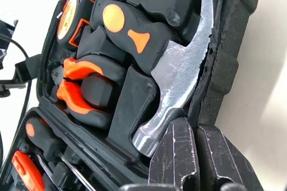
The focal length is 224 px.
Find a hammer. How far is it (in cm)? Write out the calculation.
Location: (176, 80)
Endpoints: (136, 149), (212, 5)
Span in the image = sqrt((212 - 136)^2 + (149 - 5)^2) = 163 px
True span: about 7.9 cm
Distance = focal length * true span / span in the image = 224 * 7.9 / 163 = 10.9 cm
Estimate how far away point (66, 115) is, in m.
0.19
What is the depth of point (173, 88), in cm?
10.9
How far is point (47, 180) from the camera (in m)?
0.20
